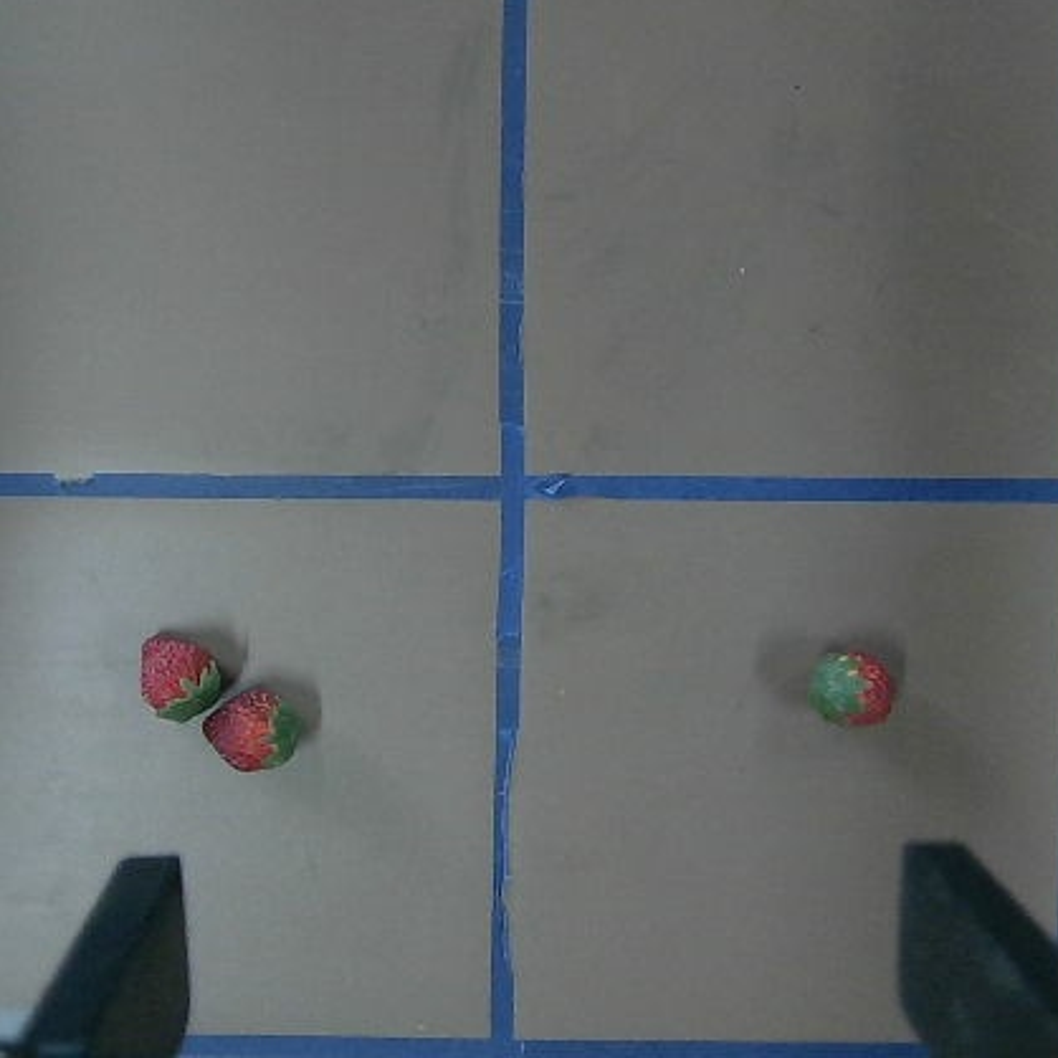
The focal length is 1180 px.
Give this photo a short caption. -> Strawberries on a taped grid
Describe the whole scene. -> The camera looks down at a plain grey-brown surface divided into sections by blue lines. Two strawberries sit close together in the lower left section, and another sits alone in the lower right section. Two dark gripper fingers reach in from the bottom corners, and the upper sections are empty.
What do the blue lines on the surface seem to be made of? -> They seem to be strips of adhesive tape, wrinkled and torn in places.
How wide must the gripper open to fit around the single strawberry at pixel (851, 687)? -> 3.3 cm.
